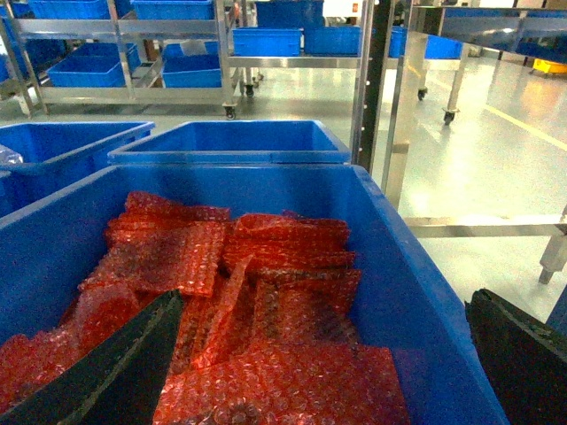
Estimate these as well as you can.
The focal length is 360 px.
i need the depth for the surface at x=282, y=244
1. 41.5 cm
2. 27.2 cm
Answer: 1.
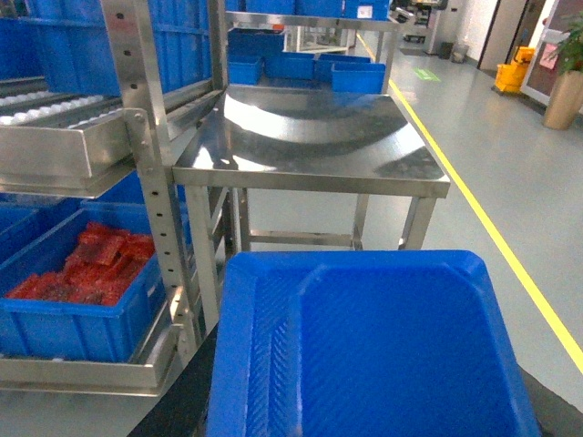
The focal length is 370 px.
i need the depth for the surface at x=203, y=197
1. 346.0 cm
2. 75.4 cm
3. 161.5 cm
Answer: 2.
